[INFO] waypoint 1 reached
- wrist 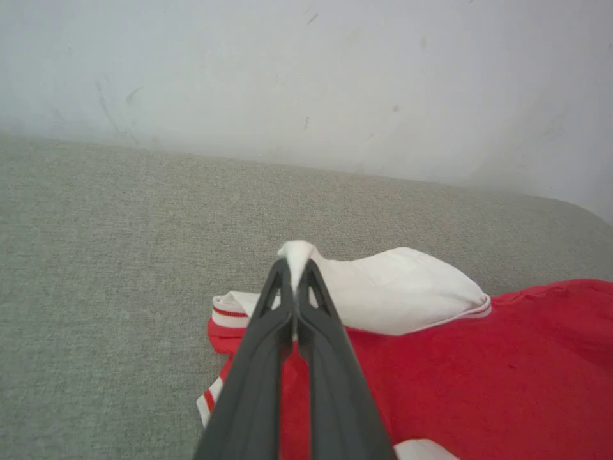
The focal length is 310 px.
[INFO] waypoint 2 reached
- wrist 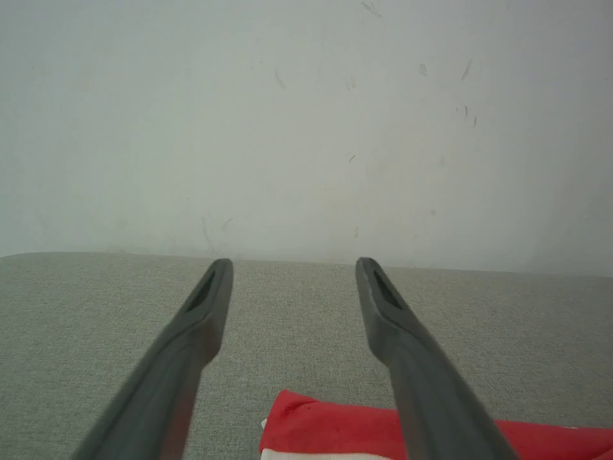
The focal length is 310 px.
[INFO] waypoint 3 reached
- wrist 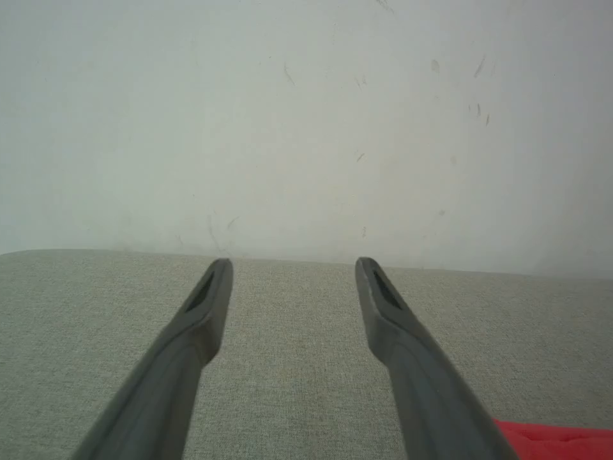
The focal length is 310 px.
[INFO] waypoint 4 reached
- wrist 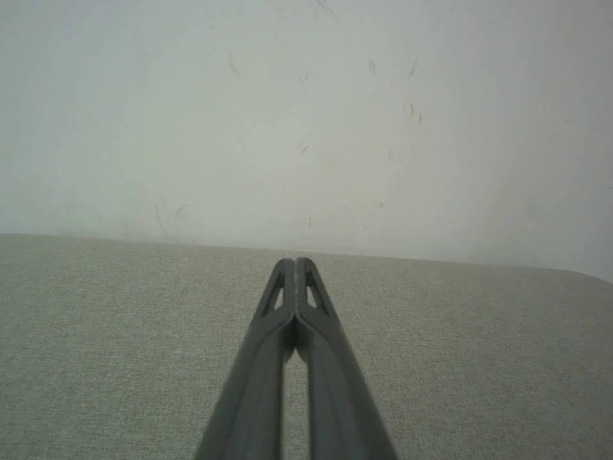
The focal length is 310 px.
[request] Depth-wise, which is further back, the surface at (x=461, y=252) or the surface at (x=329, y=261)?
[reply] I think the surface at (x=461, y=252).
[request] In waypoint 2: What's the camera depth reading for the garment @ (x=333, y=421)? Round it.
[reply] That's 0.20 m.
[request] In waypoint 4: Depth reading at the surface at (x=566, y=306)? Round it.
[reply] It's 0.40 m away.
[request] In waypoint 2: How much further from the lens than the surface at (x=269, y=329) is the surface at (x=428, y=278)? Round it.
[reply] by 0.13 m
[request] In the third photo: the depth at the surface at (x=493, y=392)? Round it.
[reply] Its depth is about 0.24 m.
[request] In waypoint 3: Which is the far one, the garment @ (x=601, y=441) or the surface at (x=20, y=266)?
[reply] My answer is the surface at (x=20, y=266).
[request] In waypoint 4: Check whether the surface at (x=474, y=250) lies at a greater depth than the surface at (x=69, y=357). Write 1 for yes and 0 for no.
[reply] 1
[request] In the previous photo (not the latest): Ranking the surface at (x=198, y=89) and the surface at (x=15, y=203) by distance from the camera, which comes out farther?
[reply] The surface at (x=15, y=203) is deeper.
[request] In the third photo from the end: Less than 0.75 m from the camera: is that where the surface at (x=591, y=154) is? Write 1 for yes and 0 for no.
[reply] 1
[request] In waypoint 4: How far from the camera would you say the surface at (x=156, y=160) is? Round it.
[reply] It's about 0.49 m away.
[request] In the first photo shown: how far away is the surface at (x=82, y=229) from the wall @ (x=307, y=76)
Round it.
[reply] Approximately 0.31 m.
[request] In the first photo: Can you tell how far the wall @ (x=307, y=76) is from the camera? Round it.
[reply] Looks like 0.40 m.
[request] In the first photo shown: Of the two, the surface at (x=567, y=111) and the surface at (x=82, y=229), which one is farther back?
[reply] That's the surface at (x=567, y=111).
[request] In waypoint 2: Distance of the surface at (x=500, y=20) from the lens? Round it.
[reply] Close to 0.40 m.
